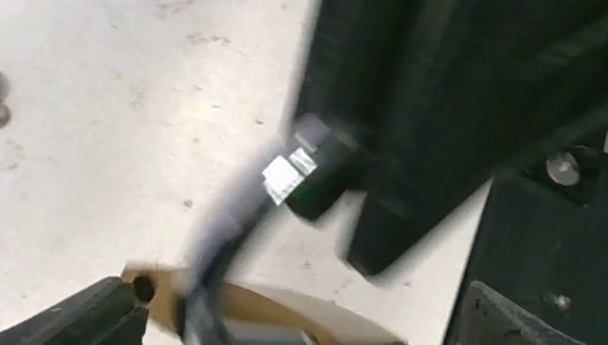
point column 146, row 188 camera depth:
16 inches
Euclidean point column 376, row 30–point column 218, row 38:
15 inches
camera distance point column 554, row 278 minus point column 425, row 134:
15 inches
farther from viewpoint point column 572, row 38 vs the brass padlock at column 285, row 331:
the brass padlock at column 285, row 331
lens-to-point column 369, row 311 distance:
16 inches
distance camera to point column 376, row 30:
3 inches
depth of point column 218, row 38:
18 inches
